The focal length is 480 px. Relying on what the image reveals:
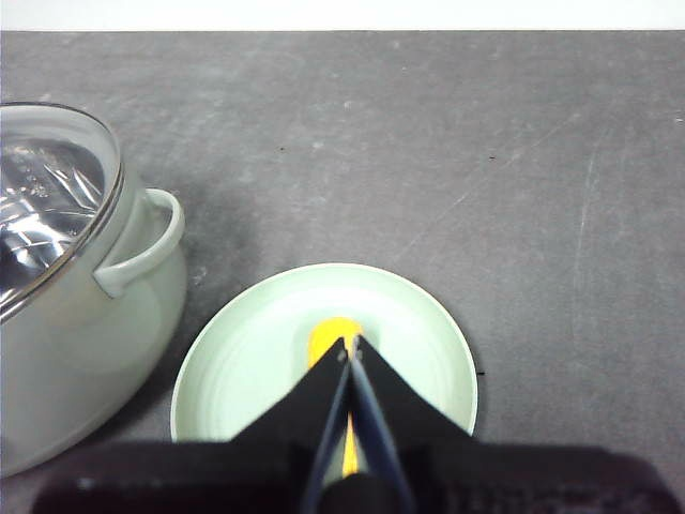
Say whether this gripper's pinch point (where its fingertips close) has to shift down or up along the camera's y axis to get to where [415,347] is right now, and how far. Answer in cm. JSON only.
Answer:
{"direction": "down", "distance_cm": 4.1}

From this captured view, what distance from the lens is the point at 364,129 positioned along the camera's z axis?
0.549 metres

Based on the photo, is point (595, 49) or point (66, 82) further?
point (66, 82)

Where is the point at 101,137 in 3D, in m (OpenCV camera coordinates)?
(-0.172, -0.081, 0.334)

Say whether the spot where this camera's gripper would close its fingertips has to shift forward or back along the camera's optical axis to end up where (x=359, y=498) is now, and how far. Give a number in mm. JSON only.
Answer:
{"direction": "back", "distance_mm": 54}

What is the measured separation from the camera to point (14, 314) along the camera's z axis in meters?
0.239

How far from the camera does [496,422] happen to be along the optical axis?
317 millimetres

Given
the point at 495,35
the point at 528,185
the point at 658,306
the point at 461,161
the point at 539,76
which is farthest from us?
the point at 495,35

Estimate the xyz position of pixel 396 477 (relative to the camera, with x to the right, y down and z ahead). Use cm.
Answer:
(0.7, 3.4, 7.5)

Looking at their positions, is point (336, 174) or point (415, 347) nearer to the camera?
point (415, 347)

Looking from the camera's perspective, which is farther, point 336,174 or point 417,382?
point 336,174

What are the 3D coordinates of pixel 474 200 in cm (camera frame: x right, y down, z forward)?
(11.6, -5.2, 45.4)

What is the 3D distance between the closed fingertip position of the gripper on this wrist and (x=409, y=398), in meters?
0.041

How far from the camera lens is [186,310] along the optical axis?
402 millimetres

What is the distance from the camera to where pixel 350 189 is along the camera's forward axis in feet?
1.586

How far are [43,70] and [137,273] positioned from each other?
24.91 inches

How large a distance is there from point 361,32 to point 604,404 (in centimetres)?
59.7

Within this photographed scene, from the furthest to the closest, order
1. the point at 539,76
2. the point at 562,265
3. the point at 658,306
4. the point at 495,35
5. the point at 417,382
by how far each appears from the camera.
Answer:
1. the point at 495,35
2. the point at 539,76
3. the point at 562,265
4. the point at 658,306
5. the point at 417,382

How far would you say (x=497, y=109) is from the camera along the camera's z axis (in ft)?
1.798

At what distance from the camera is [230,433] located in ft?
1.060

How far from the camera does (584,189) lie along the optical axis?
451 mm

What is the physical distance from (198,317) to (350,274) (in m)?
0.130

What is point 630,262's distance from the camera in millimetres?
390

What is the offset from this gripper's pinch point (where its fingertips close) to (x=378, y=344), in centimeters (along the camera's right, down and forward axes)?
(2.0, 4.0, 22.5)

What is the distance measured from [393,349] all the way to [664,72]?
489 mm

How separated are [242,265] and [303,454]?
0.374m

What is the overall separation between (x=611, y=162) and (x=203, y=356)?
0.413 m
